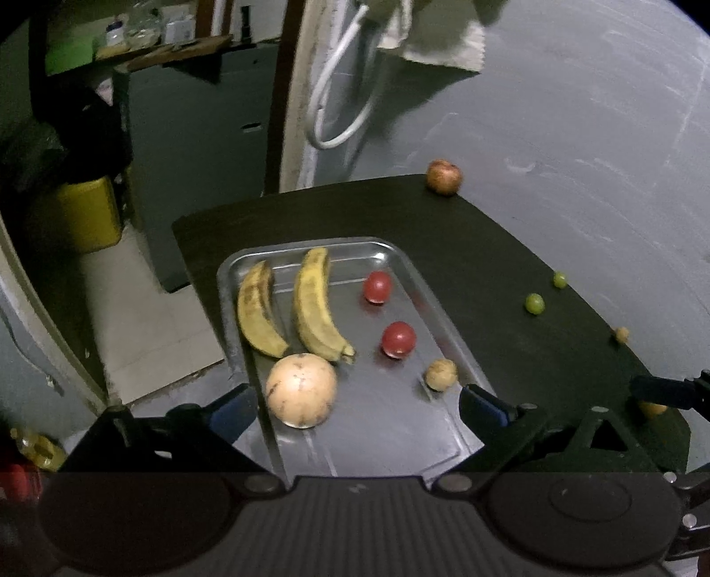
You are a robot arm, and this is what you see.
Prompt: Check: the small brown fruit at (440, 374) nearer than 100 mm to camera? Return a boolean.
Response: false

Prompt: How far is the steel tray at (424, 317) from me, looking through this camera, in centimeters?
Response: 32.8 cm

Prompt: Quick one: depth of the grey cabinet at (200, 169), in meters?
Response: 0.912 m

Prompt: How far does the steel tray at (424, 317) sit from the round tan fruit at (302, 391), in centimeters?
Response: 16.5 cm

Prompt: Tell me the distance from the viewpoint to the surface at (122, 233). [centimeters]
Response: 131.9 cm

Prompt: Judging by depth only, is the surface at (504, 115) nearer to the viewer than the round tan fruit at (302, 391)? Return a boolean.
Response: false

